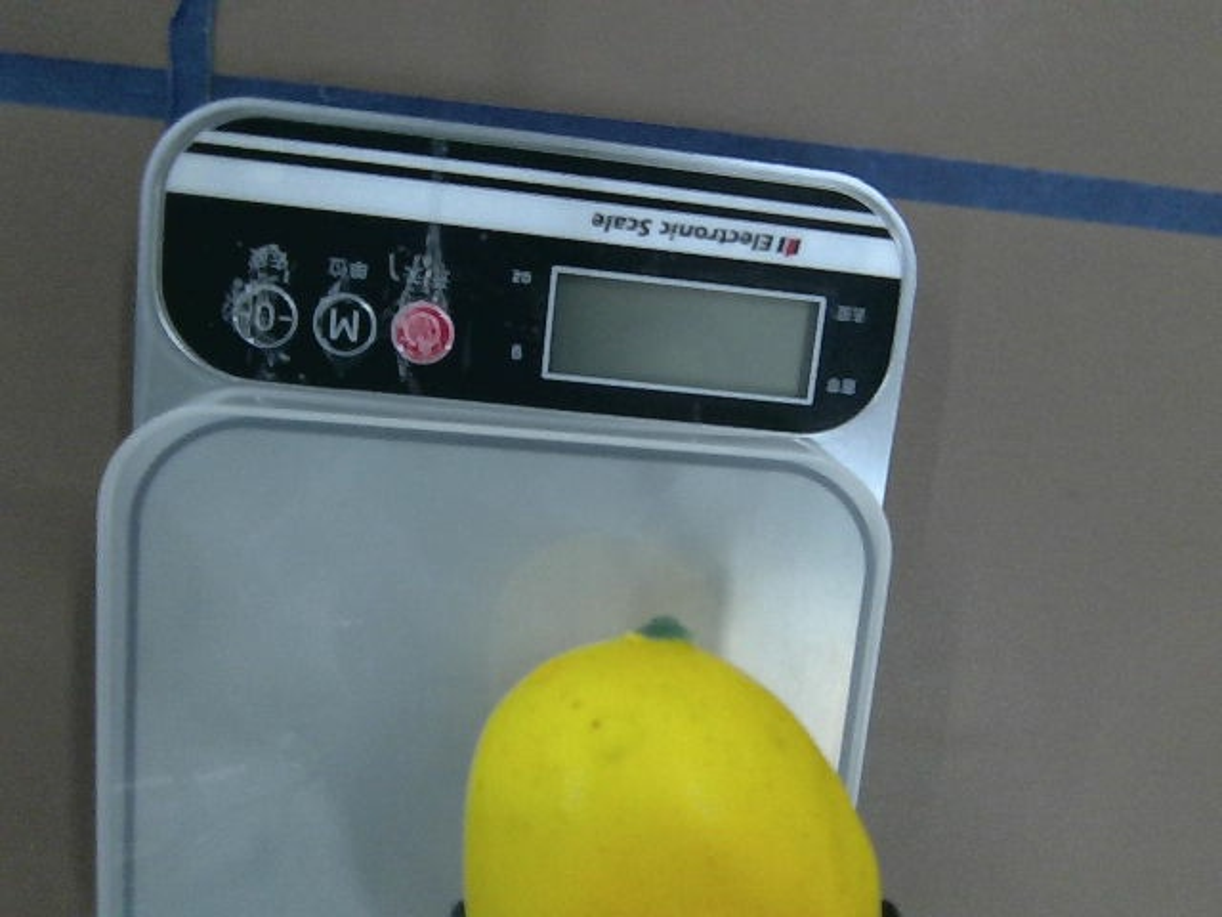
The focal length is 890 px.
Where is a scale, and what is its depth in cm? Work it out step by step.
Location: (493, 396)
Opposite edges: (99, 500), (889, 567)
Apparent size = √((889 − 99)² + (567 − 500)²) = 793 px
Real size ≈ 14.4 cm
Depth = focal length × real size / apparent size = 890 × 14.4 / 793 = 16.2 cm
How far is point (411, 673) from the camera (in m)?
0.16
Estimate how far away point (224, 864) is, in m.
0.17
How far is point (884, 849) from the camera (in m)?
0.22
